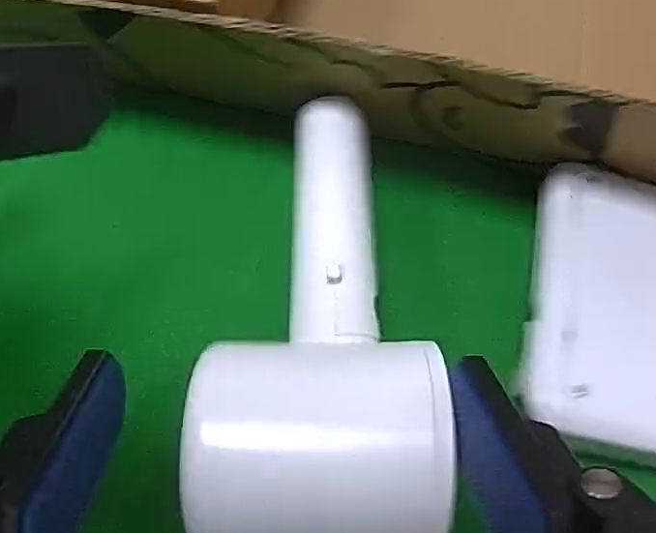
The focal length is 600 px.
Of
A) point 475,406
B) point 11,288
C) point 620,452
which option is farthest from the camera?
point 11,288

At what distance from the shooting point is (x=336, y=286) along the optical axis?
152 mm

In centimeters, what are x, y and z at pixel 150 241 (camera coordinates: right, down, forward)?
(-6.1, -0.8, 19.8)

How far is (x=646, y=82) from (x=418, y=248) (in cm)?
13.0

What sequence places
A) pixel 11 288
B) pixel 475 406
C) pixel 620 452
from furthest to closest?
pixel 11 288 → pixel 620 452 → pixel 475 406

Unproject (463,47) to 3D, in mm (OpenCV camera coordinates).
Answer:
(57, -88, 228)

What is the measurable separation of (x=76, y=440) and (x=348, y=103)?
5.59 inches

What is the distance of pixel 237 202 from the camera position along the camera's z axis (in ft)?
0.673

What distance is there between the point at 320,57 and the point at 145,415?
12.1 cm

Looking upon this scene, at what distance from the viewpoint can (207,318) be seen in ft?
0.603

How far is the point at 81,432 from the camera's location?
0.299 ft

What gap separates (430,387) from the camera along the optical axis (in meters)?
0.122

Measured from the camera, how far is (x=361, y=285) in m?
0.155

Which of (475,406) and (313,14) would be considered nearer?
(475,406)

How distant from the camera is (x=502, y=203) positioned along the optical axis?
204 mm

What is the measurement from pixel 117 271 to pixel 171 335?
0.032 meters

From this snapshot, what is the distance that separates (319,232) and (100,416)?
8.2 centimetres

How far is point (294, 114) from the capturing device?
0.219 meters

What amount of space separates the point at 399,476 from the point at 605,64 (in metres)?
0.197

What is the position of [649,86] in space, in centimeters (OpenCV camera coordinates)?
(13.9, -7.2, 21.9)

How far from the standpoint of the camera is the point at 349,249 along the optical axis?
0.159 meters

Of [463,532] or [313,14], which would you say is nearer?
[463,532]
